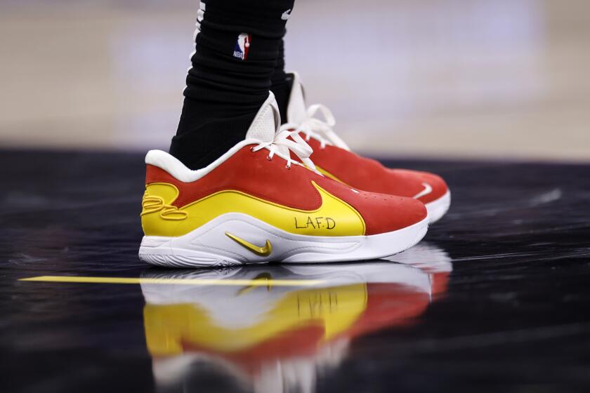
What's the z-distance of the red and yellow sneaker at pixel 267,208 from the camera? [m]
It's about 1.742 metres away.

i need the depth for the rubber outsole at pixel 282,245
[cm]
Its depth is about 174.9 centimetres.

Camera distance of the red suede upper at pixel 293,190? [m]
Estimated at 1.755 metres.

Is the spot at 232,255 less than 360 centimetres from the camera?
yes

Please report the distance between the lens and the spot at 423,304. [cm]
About 149.9 centimetres from the camera.

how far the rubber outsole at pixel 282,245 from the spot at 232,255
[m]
approx 0.058 metres

